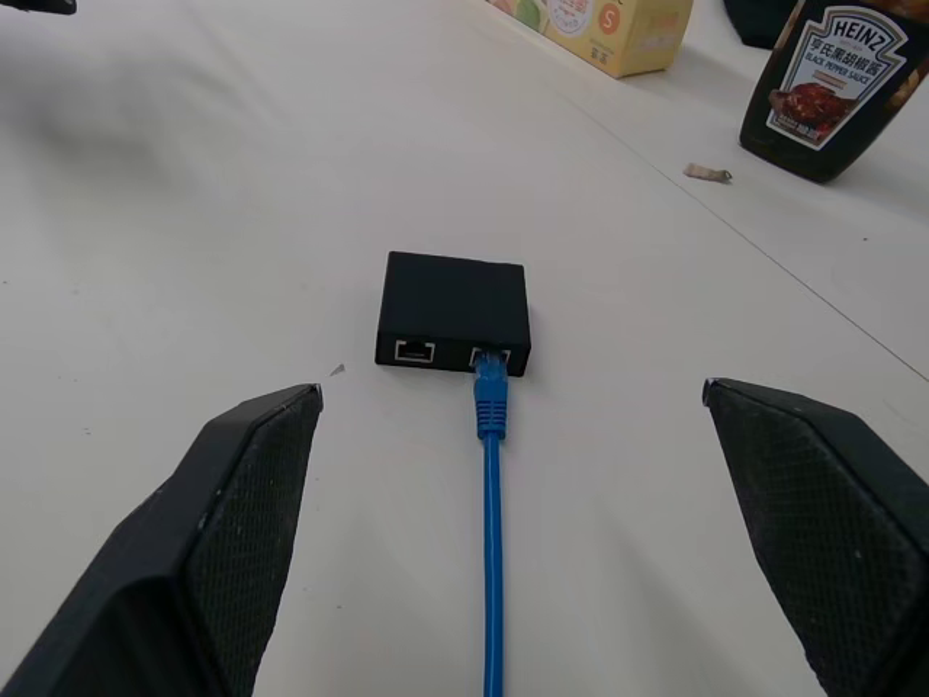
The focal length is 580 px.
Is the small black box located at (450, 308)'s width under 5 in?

Yes.

